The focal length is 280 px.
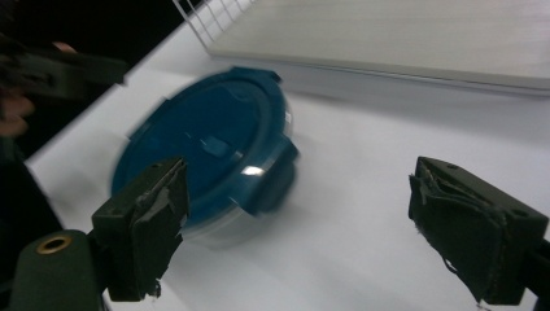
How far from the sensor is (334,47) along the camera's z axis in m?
0.302

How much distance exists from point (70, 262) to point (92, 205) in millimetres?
318

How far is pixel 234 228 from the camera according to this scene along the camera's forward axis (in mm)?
233

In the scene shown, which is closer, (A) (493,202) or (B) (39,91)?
(A) (493,202)

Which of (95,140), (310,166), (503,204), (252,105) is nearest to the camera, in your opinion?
(503,204)

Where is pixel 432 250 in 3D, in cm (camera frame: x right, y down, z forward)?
(9.4, 5.7, 16.7)

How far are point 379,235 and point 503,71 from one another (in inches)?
5.76

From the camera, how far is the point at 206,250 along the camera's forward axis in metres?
0.230

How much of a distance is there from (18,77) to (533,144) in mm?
400

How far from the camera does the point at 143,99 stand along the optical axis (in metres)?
0.436

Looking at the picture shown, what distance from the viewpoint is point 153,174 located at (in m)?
0.084

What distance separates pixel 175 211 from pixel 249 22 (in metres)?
0.401

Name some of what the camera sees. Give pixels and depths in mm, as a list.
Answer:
- container (208,156): 195 mm

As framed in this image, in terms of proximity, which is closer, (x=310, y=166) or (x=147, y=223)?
(x=147, y=223)

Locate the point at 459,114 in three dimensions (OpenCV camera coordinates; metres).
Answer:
(0.139, -0.030, 0.210)

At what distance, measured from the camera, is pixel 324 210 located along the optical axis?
210mm

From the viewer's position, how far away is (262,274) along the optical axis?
0.202 meters

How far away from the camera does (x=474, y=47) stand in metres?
0.222
